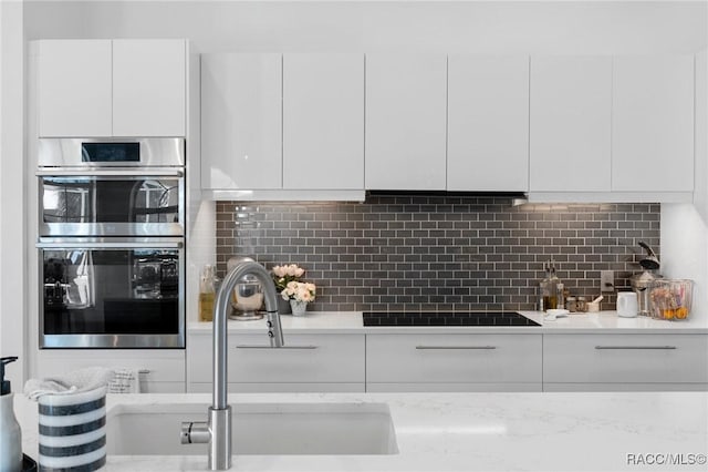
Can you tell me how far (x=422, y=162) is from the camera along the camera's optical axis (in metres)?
3.18

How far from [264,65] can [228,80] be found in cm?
20

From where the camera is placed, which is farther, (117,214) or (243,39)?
(243,39)

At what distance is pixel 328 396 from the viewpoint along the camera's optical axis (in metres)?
1.63

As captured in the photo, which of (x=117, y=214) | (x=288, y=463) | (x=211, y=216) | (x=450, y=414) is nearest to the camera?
(x=288, y=463)

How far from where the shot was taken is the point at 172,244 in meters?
2.90

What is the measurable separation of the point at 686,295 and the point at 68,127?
10.6 feet

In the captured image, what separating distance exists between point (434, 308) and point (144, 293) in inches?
63.4

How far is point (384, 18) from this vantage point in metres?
3.58

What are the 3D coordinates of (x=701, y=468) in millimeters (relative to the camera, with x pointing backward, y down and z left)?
(-1170, 446, -670)

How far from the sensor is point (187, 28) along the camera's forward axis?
356 centimetres

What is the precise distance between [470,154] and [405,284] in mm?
855

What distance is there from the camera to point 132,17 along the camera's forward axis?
11.6 ft

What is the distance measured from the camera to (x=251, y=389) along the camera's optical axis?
2.96m

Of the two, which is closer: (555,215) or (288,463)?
(288,463)

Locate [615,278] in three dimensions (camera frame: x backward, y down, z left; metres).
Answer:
(-3.55, 0.25, -1.53)

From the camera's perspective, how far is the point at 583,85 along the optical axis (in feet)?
10.4

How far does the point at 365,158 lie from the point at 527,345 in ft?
4.05

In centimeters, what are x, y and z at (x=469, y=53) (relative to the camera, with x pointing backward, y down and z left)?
(-359, -108, -68)

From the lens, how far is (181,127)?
297 cm

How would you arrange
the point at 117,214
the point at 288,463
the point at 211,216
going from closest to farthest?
the point at 288,463 → the point at 117,214 → the point at 211,216

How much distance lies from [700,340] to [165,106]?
2.85 meters
